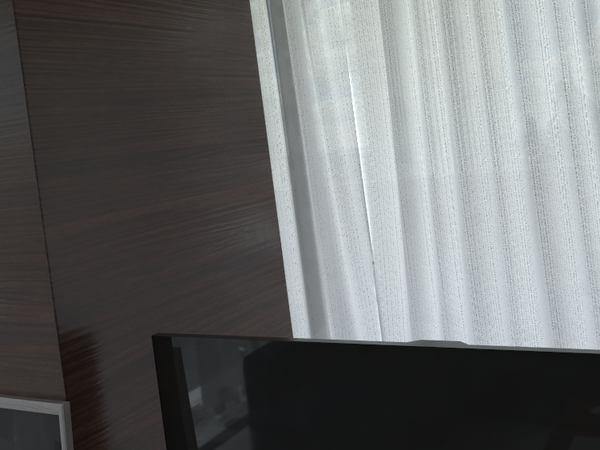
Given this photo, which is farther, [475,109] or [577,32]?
[475,109]

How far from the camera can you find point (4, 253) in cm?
147

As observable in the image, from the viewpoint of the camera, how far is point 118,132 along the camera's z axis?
5.12 ft

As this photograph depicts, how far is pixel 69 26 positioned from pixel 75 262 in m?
0.49

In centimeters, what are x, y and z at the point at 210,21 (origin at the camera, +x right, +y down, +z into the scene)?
(-24, -54, 184)

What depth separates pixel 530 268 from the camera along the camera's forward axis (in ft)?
8.09

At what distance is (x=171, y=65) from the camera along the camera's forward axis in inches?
67.2

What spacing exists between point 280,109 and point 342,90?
33 cm

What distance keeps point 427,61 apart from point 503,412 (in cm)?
163

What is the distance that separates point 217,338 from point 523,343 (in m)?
1.44

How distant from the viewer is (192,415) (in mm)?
1477

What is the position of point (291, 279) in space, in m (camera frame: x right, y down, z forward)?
(-0.04, 0.22, 2.97)

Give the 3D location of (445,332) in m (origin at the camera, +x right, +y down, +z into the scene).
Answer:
(0.53, 0.39, 2.62)

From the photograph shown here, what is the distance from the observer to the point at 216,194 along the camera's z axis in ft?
6.04

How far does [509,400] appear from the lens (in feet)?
3.66

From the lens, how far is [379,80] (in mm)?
2616

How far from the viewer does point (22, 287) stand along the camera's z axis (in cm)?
146

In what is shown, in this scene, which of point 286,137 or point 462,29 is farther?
point 286,137

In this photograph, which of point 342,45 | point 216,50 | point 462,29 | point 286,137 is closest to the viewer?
point 216,50

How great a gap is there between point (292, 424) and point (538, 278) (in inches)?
54.0

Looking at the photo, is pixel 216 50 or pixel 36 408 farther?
pixel 216 50

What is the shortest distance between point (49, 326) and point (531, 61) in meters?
1.68

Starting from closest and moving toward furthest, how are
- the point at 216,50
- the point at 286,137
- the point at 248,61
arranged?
1. the point at 216,50
2. the point at 248,61
3. the point at 286,137
